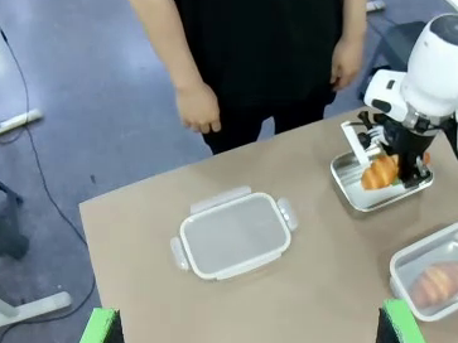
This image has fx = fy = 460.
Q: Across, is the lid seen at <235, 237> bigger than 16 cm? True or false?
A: True.
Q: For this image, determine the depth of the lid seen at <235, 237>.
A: 32.8 in.
